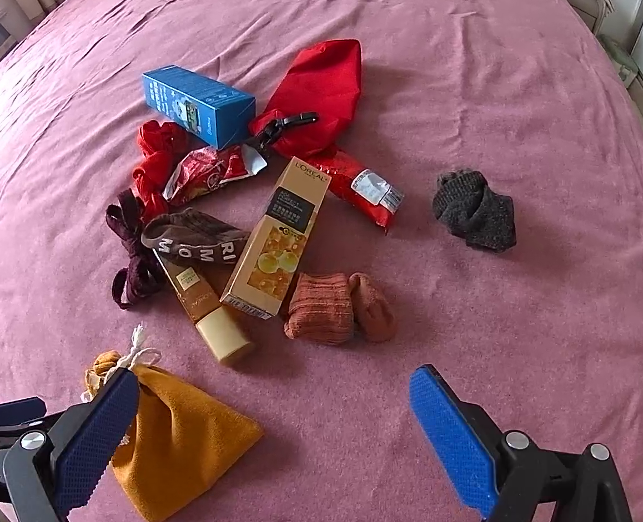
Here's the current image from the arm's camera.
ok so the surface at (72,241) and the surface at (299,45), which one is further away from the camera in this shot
surface at (299,45)
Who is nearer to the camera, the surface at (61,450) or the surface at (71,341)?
surface at (61,450)
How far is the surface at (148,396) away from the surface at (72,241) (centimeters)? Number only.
22
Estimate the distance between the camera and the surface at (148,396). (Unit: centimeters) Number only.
21
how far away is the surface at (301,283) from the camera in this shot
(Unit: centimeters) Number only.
23
